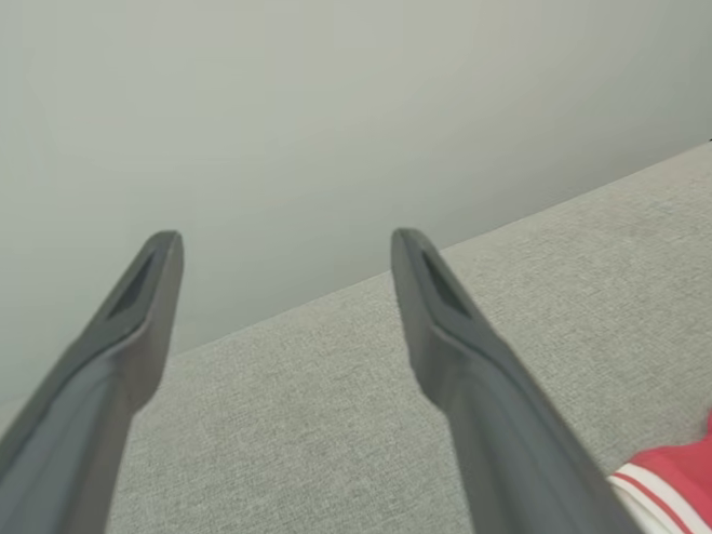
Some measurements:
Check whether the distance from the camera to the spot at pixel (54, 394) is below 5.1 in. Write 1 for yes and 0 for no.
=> 1
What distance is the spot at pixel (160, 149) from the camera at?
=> 505 mm.
